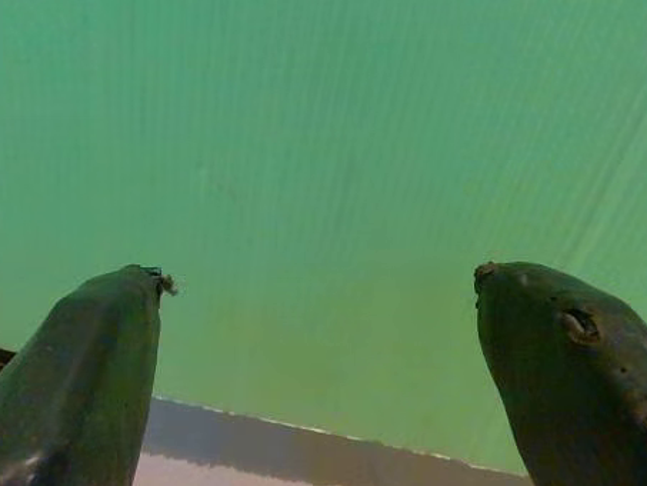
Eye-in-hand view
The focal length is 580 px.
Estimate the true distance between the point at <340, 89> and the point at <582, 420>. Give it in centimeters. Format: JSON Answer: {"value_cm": 9.7}
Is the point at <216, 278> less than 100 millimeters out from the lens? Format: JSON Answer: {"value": false}
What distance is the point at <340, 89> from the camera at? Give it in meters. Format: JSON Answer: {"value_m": 0.145}
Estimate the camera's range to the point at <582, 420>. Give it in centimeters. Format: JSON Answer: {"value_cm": 7.4}
